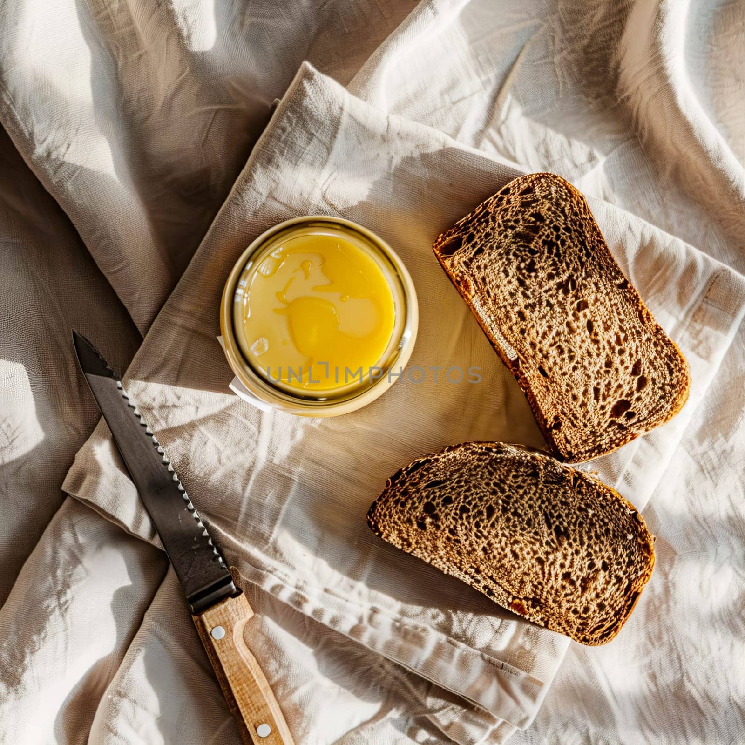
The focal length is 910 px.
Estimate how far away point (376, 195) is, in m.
0.382
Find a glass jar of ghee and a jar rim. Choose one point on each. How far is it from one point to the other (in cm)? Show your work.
Glass jar of ghee: pixel (318, 316), depth ≈ 35.6 cm
Jar rim: pixel (346, 393), depth ≈ 36.3 cm
Gap across the image ≈ 3.2 cm
Depth gap = 36.3 − 35.6 = 0.7 cm
Total distance = √(gap across the image² + depth gap²) = √(3.2² + 0.7²) = 3.3 cm
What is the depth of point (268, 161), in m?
0.379
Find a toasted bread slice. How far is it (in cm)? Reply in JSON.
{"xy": [563, 316], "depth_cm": 37.0}
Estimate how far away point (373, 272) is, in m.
0.359
